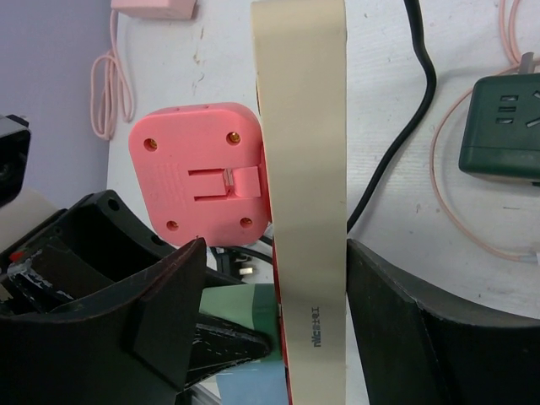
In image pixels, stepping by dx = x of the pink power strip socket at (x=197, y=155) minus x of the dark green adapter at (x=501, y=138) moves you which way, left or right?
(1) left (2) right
1
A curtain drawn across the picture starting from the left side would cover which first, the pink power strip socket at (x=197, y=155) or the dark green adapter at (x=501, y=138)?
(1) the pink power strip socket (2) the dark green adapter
1
